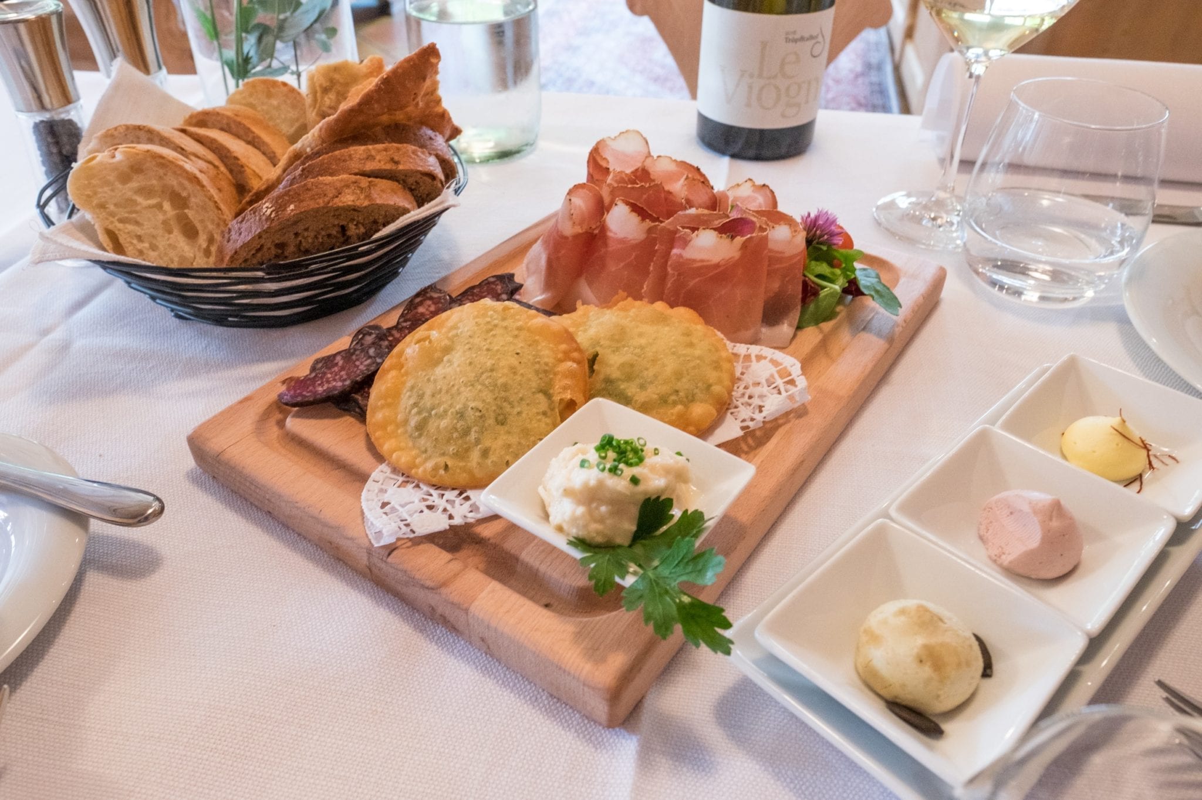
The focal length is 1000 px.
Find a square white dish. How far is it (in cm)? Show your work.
Pixel: (949, 587)
Edge pixels: (793, 592), (1050, 693)
Size in the image = √((1050 − 793)² + (693 − 592)²) = 276 px
Real size ≈ 9.4 cm
Depth = focal length × real size ÷ size in the image = 1000 × 9.4 ÷ 276 = 34.1 cm
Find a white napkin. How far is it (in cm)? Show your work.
Pixel: (144, 110)
Edge pixels: (80, 153), (447, 189)
Size in the image = √((447 − 80)² + (189 − 153)²) = 369 px
Real size ≈ 21.2 cm
Depth = focal length × real size ÷ size in the image = 1000 × 21.2 ÷ 369 = 57.5 cm
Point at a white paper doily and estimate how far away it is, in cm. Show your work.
Pixel: (463, 507)
Edge pixels: (365, 525), (802, 377)
Size in the image = √((802 − 365)² + (525 − 377)²) = 461 px
Real size ≈ 19.4 cm
Depth = focal length × real size ÷ size in the image = 1000 × 19.4 ÷ 461 = 42.1 cm
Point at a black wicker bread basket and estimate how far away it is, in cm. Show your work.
Pixel: (272, 282)
Edge pixels: (44, 224), (405, 264)
Size in the image = √((405 − 44)² + (264 − 224)²) = 363 px
Real size ≈ 18.3 cm
Depth = focal length × real size ÷ size in the image = 1000 × 18.3 ÷ 363 = 50.4 cm
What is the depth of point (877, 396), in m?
0.504
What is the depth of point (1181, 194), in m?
0.650
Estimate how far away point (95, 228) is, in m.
0.513
